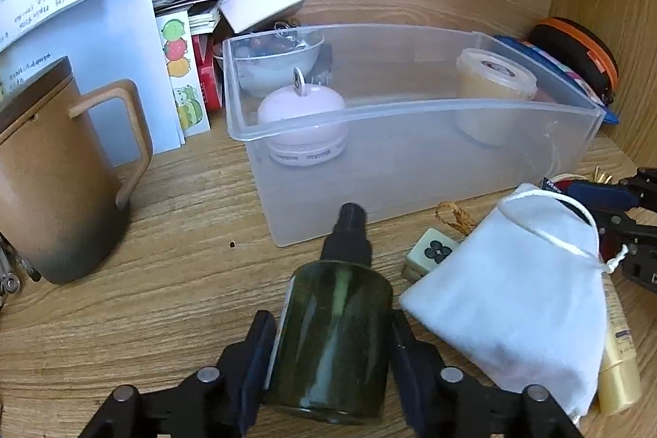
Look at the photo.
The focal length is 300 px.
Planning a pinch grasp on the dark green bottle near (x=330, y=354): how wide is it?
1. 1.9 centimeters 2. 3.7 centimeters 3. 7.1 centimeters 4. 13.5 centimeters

2

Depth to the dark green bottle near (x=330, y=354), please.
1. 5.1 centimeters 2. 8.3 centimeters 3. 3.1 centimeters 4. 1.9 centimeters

2

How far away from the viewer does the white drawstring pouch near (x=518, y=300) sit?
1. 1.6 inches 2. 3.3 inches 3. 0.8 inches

2

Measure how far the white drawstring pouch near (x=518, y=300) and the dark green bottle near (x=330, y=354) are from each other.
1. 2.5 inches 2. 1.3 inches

1

